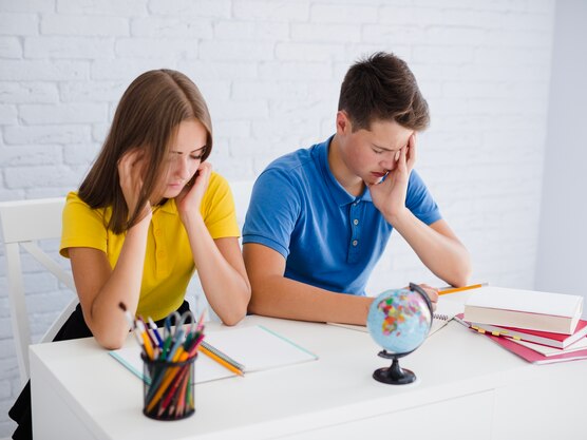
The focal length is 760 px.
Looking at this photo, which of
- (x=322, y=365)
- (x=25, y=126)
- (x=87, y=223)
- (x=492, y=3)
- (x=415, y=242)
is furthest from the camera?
(x=492, y=3)

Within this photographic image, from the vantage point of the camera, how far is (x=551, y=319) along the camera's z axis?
1407 mm

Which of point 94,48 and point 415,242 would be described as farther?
point 94,48

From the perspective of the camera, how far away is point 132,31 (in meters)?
2.36

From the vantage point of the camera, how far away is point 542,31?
3209mm

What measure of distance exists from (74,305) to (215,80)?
1070 mm

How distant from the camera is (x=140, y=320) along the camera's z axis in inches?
42.3

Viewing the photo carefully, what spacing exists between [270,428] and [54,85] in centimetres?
155

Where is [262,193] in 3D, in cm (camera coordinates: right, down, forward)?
(-7, -6, 173)

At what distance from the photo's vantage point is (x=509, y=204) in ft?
10.8

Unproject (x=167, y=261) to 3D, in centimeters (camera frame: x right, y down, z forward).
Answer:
(-28, 9, 167)

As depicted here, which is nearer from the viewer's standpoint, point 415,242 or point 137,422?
point 137,422

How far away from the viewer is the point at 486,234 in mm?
3247

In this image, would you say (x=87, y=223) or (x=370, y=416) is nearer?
(x=370, y=416)

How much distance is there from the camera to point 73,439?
45.7 inches

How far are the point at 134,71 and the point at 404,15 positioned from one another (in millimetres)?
1079

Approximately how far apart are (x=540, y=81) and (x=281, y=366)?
241 centimetres

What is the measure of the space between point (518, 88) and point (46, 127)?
6.39 feet

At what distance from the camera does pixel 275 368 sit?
1.26 metres

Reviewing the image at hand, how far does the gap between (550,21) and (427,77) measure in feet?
2.24

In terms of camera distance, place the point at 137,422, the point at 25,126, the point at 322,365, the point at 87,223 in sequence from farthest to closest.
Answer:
the point at 25,126 → the point at 87,223 → the point at 322,365 → the point at 137,422

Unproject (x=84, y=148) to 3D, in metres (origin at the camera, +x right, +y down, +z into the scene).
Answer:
(-0.64, -0.22, 2.36)

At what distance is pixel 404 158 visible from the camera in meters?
1.79
